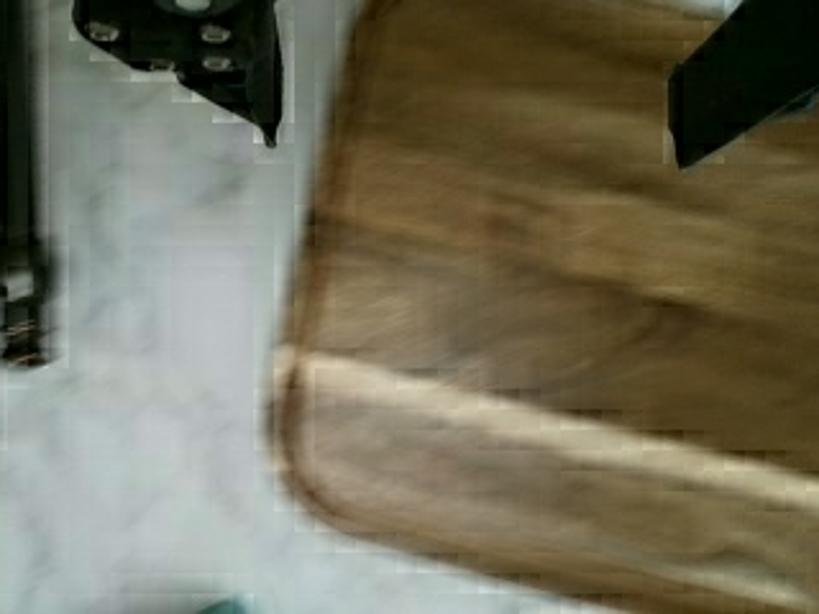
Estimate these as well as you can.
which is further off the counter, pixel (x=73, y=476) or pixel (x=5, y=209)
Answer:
pixel (x=5, y=209)
